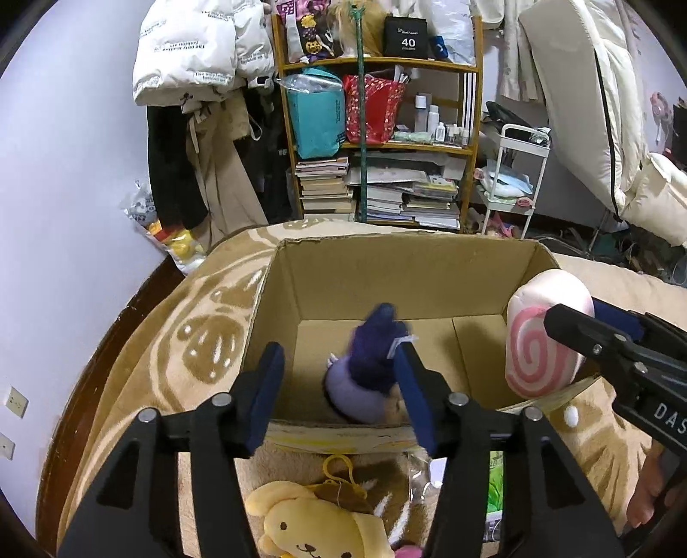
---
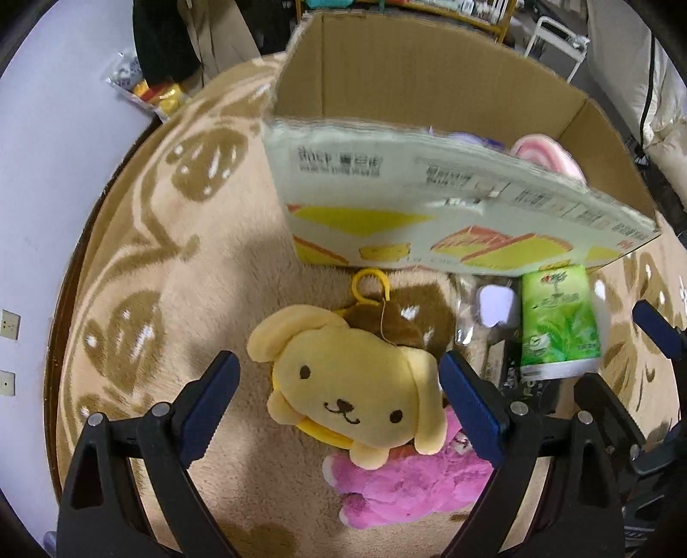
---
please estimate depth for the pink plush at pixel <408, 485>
Its depth is about 10.0 centimeters.
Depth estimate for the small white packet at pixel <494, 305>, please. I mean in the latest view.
Close to 15.8 centimeters.
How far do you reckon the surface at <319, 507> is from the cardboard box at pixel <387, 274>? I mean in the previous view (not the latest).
roughly 19.9 centimeters
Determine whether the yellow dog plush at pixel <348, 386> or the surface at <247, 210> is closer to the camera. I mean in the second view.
the yellow dog plush at pixel <348, 386>
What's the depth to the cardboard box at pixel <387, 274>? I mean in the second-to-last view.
That's 23.6 centimeters.
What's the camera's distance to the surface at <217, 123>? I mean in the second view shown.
23.8 centimeters from the camera.
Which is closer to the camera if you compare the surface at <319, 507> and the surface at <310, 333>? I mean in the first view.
The surface at <319, 507> is nearer.
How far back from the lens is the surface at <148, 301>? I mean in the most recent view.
About 17.4 centimeters.
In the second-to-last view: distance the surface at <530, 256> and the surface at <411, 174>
About 83.2 centimeters apart.
